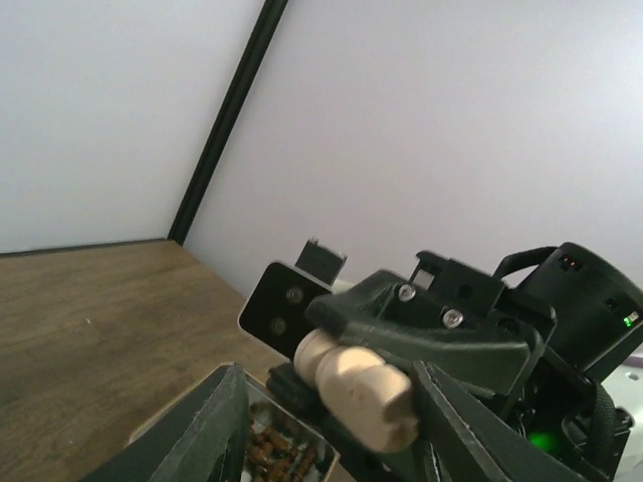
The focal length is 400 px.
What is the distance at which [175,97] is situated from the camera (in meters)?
0.714

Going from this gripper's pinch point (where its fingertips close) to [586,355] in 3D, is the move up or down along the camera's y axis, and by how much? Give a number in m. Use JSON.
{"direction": "down", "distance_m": 0.024}

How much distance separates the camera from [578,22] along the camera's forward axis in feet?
1.949

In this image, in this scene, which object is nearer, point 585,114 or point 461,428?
point 461,428

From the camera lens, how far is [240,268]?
0.864m

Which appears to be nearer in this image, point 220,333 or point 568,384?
point 568,384

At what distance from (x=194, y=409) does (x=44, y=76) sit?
0.628 meters

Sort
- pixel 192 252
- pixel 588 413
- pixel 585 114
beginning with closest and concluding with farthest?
pixel 588 413
pixel 585 114
pixel 192 252

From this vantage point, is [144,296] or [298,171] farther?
[298,171]

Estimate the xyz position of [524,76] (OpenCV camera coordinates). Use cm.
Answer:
(32.1, -27.0, 62.6)

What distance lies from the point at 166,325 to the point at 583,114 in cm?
72.2

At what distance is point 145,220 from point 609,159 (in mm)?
842

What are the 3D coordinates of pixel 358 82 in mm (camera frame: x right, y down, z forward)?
(61, -302, 733)

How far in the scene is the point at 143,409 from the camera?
0.459m

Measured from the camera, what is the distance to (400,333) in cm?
11.1

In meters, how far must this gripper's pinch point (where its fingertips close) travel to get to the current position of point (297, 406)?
0.010

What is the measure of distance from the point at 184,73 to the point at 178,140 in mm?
130

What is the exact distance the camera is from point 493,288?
163mm

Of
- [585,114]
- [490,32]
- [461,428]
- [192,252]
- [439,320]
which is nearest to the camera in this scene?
[461,428]

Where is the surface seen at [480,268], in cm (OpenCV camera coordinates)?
(26.6, 4.1, 67.2)

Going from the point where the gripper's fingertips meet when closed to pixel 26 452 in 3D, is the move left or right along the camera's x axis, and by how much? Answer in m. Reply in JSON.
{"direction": "left", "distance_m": 0.277}

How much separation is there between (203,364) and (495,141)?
1.909ft

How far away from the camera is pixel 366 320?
11.0 centimetres

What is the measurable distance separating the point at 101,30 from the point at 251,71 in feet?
1.001

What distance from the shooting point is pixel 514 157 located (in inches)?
25.21

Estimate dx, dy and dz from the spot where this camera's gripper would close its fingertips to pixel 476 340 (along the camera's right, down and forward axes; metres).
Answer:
(0.048, -0.003, 0.032)

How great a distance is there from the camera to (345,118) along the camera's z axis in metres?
0.749
